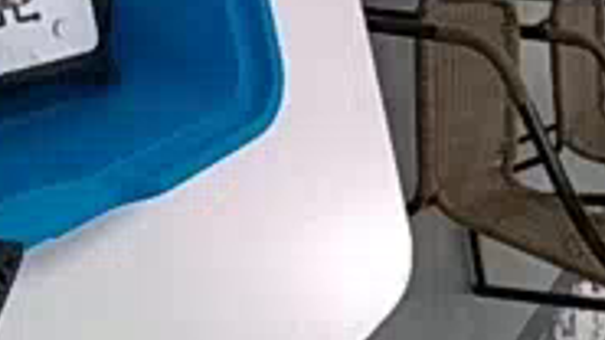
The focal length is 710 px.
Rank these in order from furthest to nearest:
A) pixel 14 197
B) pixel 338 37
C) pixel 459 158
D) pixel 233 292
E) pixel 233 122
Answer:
pixel 459 158, pixel 338 37, pixel 233 292, pixel 233 122, pixel 14 197

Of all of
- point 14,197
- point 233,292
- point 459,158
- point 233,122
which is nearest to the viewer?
point 14,197

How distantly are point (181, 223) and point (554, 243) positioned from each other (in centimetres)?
101.1

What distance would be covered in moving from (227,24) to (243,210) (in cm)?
13.3

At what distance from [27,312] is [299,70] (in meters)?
0.195

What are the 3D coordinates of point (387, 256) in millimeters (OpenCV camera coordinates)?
(53, 54, 469)

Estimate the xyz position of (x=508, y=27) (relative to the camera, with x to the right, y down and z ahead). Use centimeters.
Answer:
(41.7, -29.2, 144.8)

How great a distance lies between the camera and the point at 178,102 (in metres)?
0.257

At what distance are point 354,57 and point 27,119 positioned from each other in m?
0.236

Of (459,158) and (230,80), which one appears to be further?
(459,158)

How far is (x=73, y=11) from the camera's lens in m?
0.231

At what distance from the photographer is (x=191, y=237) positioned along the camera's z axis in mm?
340

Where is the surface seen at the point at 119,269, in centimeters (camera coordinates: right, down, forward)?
(-7.9, 4.2, 30.7)

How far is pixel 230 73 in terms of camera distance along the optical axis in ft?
0.855

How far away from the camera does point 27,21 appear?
219mm

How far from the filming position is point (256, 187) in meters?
0.374

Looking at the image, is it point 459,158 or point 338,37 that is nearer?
point 338,37

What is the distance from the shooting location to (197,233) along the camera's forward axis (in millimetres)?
342

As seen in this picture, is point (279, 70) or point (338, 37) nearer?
point (279, 70)

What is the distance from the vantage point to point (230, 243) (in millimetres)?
359

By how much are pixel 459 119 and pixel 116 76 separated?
109.6 centimetres

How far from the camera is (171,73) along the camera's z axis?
0.273m

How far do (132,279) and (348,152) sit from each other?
0.556 feet
